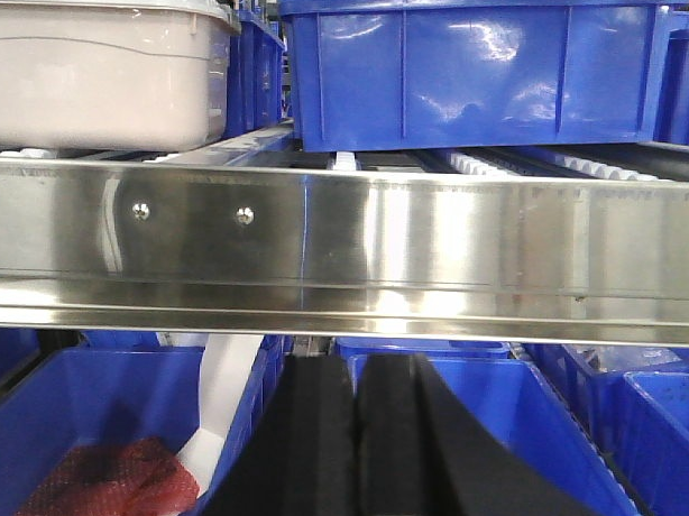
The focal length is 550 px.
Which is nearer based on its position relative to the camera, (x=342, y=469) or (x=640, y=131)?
(x=342, y=469)

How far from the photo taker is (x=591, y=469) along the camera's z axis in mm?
747

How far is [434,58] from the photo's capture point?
0.634 metres

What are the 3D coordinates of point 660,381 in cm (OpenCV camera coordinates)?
(49.8, 19.6, 88.2)

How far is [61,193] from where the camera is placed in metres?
0.305

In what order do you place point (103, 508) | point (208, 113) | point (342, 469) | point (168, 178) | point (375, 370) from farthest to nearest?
point (103, 508) > point (208, 113) > point (168, 178) > point (375, 370) > point (342, 469)

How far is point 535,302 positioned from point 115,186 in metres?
0.244

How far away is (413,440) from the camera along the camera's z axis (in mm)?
90

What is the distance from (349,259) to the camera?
0.314 meters

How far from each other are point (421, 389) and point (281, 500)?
0.037 metres

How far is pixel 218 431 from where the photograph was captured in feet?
2.749

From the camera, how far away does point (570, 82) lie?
645 millimetres

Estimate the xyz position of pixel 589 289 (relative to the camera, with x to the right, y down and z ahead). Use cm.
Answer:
(14.1, 1.8, 31.9)

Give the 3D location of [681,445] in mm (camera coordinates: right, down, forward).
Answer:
(445, 248, 739)

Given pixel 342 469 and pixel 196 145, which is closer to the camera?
pixel 342 469

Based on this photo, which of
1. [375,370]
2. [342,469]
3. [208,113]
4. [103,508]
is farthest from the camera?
[103,508]

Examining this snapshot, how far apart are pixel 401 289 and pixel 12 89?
0.446 m

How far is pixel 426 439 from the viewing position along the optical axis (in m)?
0.088

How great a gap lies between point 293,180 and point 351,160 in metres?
0.329

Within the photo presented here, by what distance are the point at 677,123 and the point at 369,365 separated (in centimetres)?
89.7

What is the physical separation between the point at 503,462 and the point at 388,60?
61.8 cm

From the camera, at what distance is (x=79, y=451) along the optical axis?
0.987m

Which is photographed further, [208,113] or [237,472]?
[208,113]
